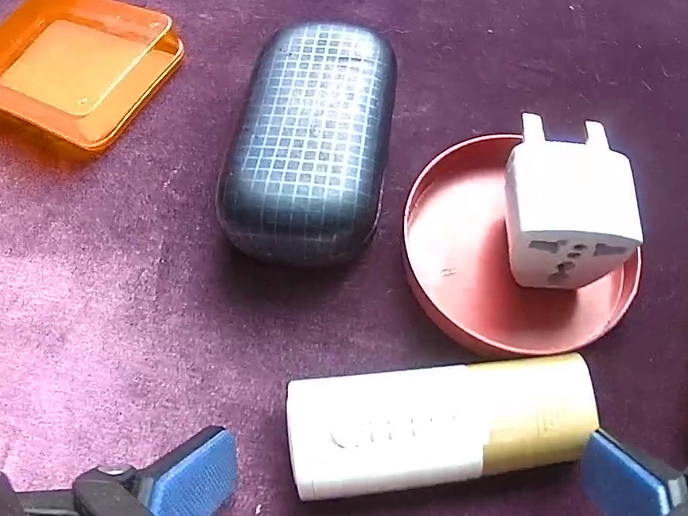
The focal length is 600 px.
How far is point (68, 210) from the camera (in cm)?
17.8
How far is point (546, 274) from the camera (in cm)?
17.1
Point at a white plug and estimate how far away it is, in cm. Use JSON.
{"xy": [569, 211], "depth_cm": 15.1}
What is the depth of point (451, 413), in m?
0.142
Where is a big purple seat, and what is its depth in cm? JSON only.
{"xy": [684, 41], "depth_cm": 24.2}
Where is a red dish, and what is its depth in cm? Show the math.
Position in the image: (462, 287)
Edges: (420, 173), (590, 343)
Span in the image = √((590 - 420)² + (343 - 173)²) = 240 px
Actual span ≈ 7.5 cm
Depth = focal length · actual span / span in the image = 600 · 7.5 / 240 = 18.8 cm
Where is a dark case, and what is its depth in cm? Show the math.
Position in the image: (307, 144)
Edges: (236, 132), (386, 155)
Span in the image = √((386 - 236)² + (155 - 132)²) = 152 px
Actual span ≈ 4.5 cm
Depth = focal length · actual span / span in the image = 600 · 4.5 / 152 = 17.8 cm
